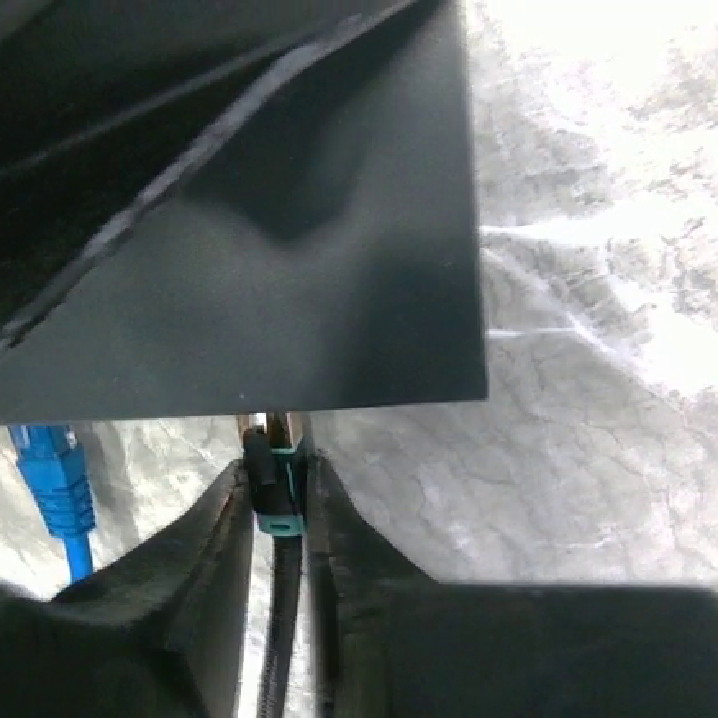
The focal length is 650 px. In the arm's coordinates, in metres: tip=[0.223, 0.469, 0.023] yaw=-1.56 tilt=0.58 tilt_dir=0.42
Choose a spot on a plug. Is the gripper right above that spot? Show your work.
Plug: at (277, 486)
Spot straight below the gripper: (284, 463)
Gap right in the image ≈ 0.005 m
Gap up in the image ≈ 0.005 m (measured parallel to the ground, though from here the point appears below the landing spot)
Image right, in the arm's axes = (cos(yaw), sin(yaw)) = (cos(-1.56), sin(-1.56)) = (0.011, -1.000)
Image up, in the arm's axes = (-sin(yaw), cos(yaw)) = (1.000, 0.011)
Move = gap right × image right + gap up × image up = 0.005 × (0.011, -1.000) + 0.005 × (1.000, 0.011) = (0.005, -0.005) m
Target = tip + move = (0.223, 0.469) + (0.005, -0.005) = (0.228, 0.464) m
Distance to move = √(0.005² + (-0.005)²) = 0.007 m
Lined up (within 0.02 m)? 0.007 < 0.02, so yes
